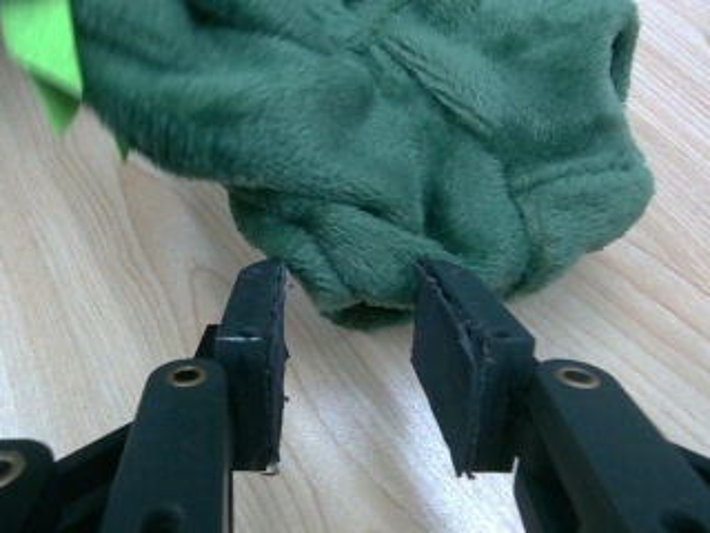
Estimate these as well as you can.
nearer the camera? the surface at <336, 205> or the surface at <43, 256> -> surface at <336, 205>
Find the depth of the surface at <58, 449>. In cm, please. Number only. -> 13.3
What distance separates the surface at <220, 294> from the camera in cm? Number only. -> 15.6
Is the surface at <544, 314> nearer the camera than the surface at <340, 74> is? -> No.
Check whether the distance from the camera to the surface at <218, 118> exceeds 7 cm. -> Yes.
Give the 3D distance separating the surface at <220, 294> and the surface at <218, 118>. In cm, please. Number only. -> 7.0
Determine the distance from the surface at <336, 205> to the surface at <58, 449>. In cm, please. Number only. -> 10.8
